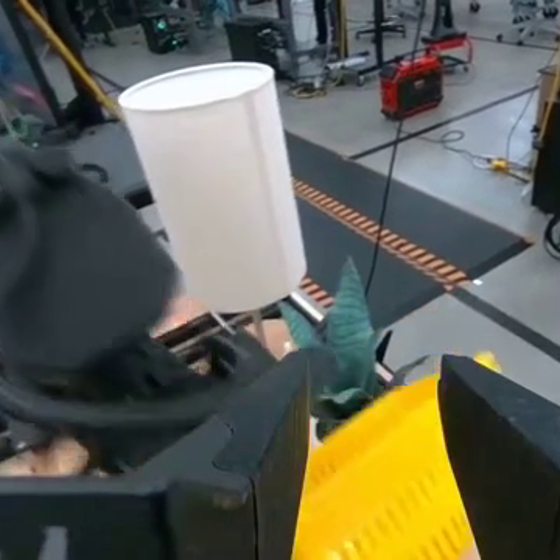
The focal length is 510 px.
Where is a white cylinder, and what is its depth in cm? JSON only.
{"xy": [203, 111], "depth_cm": 46.3}
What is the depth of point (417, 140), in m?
3.443
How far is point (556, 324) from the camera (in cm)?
191.3
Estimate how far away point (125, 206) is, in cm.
18.7
